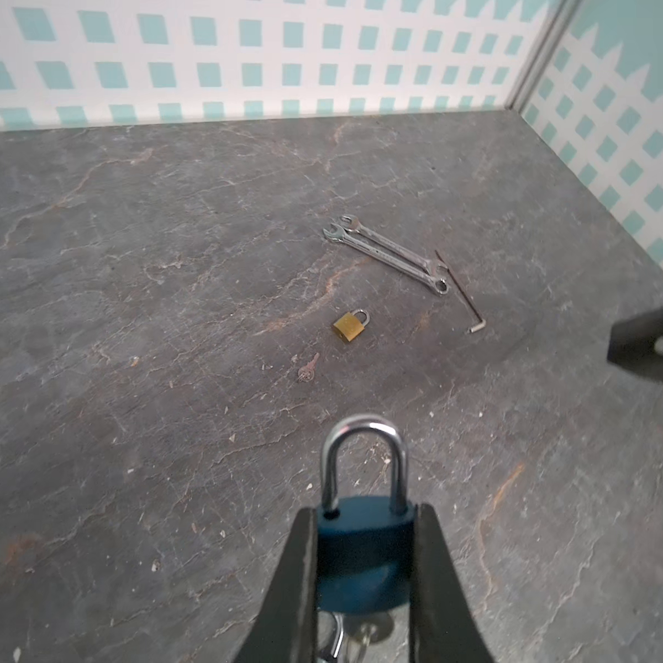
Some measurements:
Tell me how wide the small blue padlock located at <364, 523> is.
0.9 inches
the small blue padlock located at <364, 523> or the brass padlock located at <346, 325> nearer to camera
the small blue padlock
how far is the small blue padlock located at <364, 523> from the brass padlock located at <346, 325> in real life
12.0 inches
